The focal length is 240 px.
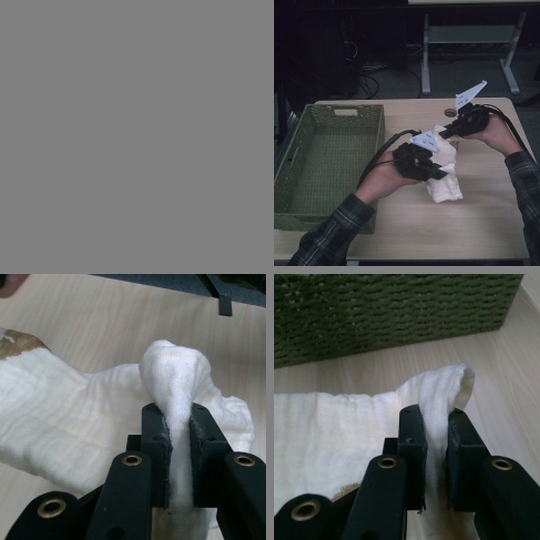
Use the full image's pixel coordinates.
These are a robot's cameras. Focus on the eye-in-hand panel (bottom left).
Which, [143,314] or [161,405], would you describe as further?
[143,314]

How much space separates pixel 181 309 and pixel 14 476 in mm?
330

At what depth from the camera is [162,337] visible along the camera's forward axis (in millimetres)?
356

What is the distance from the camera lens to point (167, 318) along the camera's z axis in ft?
1.23

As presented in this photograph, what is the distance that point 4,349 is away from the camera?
145 mm

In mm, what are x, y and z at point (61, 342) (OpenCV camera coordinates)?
(-102, -93, 353)

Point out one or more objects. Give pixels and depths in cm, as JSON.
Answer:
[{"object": "fabric", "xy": [177, 385], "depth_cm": 10.3}, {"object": "brown stain", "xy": [13, 344], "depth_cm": 14.7}]

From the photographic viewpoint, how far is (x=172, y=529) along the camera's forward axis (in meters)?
0.08

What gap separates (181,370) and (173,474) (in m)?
0.05

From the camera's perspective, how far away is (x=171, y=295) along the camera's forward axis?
0.40m

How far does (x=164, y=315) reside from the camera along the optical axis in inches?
14.90

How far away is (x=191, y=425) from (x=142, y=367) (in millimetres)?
40

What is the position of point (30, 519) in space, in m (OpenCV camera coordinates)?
(-0.022, 0.025, 0.054)

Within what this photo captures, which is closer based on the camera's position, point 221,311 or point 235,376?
point 235,376

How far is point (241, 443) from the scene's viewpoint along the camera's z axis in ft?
0.33

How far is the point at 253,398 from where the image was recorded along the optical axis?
30.5 centimetres

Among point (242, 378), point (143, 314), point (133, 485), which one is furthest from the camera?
point (143, 314)

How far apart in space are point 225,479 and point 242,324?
36.9 cm
